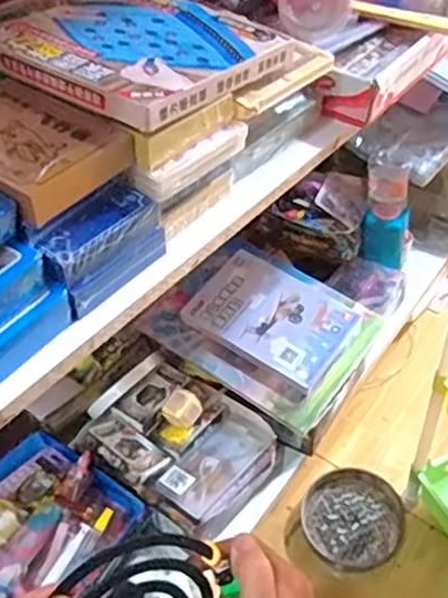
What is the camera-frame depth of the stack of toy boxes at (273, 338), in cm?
97.9
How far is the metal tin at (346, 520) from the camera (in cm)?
96.1
